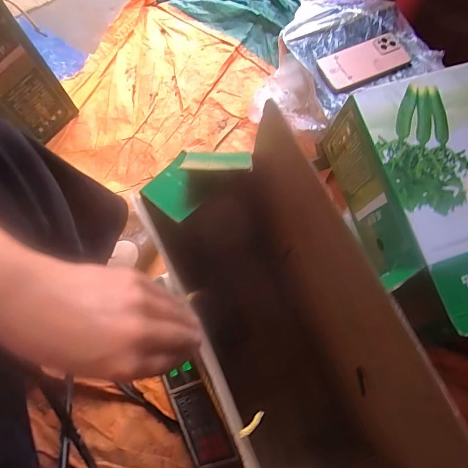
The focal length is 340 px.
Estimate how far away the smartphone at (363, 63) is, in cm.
61.5
